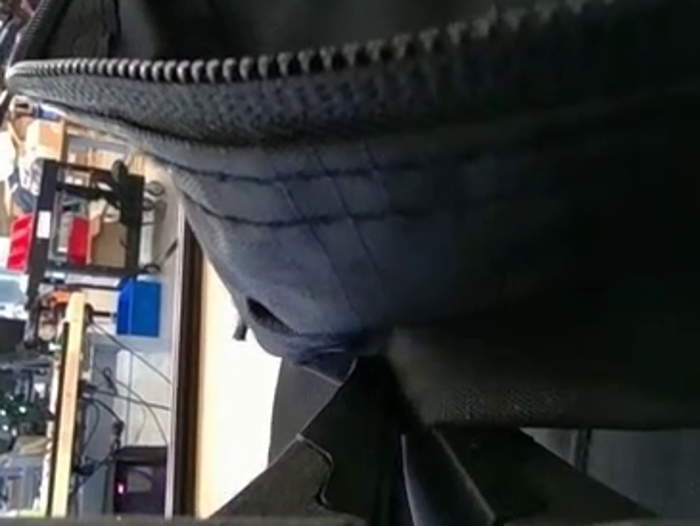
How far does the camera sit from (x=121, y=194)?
4.33m

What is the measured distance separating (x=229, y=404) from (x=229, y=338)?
2.14 inches

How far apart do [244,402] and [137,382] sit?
271.8cm

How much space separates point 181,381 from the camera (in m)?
0.59

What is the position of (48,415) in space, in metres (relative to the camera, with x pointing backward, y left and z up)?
(-2.588, 1.281, -0.648)

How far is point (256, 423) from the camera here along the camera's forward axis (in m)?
0.45

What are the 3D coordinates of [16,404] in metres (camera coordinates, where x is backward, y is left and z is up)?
(-2.597, 1.427, -0.602)

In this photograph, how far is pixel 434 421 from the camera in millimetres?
80

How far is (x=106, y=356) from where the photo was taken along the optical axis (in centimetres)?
289.5

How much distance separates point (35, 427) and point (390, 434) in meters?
2.94

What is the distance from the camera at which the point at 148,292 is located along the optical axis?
4038mm

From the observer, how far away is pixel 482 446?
72 millimetres

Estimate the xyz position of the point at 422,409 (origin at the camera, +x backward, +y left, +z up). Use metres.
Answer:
(-0.084, -0.010, -0.020)

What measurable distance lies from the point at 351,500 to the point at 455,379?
3.7 cm

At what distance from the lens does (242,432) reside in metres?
0.48

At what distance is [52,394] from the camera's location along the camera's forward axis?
2.55 meters
